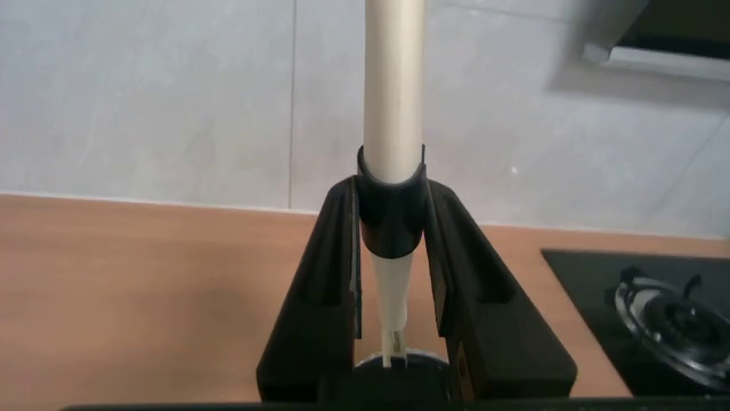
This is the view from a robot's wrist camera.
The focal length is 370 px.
Weighing the spot at 702,214 against the spot at 719,297 for camera distance, the nearer is the spot at 719,297.
The range from the camera to the spot at 483,51 is 567 millimetres.
In this photo, of the spot at 157,208 and the spot at 501,215, the one closer to the camera is the spot at 157,208.
The camera is separated from the spot at 249,191 by 682 millimetres.
The estimated distance from the spot at 483,51 to the spot at 719,297 is 668 millimetres.
The picture puts the spot at 288,219 at a depth of 666 millimetres.
Measured point to point, the spot at 501,215 and the spot at 702,214 are 517 millimetres apart.
distance from the spot at 157,208 to the spot at 249,191 is roughly 153 millimetres
